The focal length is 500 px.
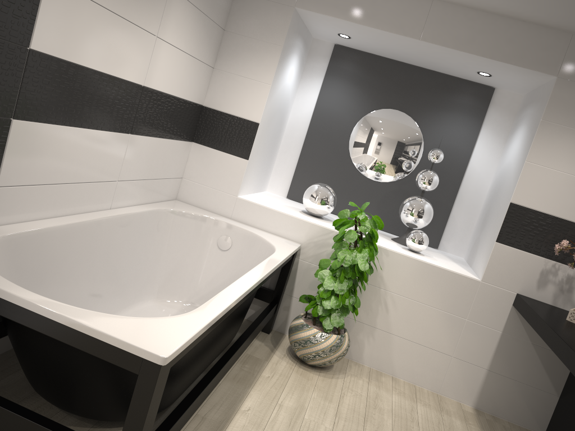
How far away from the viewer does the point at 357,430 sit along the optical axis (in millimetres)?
2668

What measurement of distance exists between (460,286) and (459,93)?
163 cm

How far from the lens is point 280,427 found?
8.11ft

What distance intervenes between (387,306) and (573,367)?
1.39 m

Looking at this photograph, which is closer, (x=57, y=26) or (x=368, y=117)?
(x=57, y=26)

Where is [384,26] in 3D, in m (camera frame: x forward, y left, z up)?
(3.36, -0.66, 1.17)

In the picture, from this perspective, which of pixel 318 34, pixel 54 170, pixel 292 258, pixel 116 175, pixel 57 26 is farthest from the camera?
pixel 318 34

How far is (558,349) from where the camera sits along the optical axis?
2.41m

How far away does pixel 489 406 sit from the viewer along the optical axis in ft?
11.1

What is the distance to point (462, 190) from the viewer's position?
13.5 feet

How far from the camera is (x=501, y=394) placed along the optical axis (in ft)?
11.0

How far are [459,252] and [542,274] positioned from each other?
0.94 metres

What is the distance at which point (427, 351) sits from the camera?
3.43 metres

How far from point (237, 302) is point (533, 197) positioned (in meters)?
2.17

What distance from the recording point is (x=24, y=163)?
2088 mm

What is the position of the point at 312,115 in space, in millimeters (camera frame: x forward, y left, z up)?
(4318, -217, 723)

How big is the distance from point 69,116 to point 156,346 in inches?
50.4

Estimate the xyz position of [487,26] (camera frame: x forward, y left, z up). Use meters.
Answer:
(3.22, -1.30, 1.12)

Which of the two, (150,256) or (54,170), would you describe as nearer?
(54,170)

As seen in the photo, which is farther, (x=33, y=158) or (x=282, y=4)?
(x=282, y=4)

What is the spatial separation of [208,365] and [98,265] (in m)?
0.81

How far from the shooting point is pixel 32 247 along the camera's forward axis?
2.16 metres

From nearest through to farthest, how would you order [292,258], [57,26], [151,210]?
[57,26]
[151,210]
[292,258]
